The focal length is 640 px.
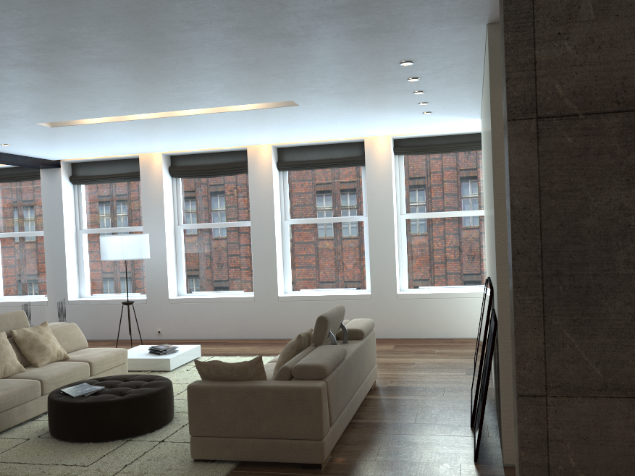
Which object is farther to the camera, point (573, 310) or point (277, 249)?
point (277, 249)

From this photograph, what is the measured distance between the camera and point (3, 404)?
18.3 feet

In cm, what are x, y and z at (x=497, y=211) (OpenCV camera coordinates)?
(122, -18, 431)

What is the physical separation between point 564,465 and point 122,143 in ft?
26.1

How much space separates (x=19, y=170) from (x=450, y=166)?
24.2ft

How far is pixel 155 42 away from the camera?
14.6 feet

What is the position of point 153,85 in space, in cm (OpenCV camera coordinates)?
(-144, -134, 567)

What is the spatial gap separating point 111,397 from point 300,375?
1.75 meters

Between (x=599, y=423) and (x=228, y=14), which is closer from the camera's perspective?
(x=599, y=423)

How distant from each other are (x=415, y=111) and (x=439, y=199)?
2.51m

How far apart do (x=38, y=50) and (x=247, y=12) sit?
163 cm

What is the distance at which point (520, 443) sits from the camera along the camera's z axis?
7.66ft

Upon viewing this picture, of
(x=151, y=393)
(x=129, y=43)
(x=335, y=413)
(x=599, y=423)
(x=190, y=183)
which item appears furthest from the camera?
(x=190, y=183)

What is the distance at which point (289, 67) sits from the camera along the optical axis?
5.25m

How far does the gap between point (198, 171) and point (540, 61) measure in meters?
8.60

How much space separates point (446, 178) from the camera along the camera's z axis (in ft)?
31.7

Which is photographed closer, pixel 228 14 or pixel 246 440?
pixel 228 14

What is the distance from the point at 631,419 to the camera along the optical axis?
7.36ft

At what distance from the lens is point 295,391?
14.6 feet

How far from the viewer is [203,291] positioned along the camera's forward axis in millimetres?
10533

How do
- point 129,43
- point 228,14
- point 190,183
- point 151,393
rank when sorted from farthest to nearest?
point 190,183, point 151,393, point 129,43, point 228,14

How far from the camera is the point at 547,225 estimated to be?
7.54 ft

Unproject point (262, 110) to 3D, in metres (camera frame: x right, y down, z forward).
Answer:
(-0.60, -1.39, 7.02)
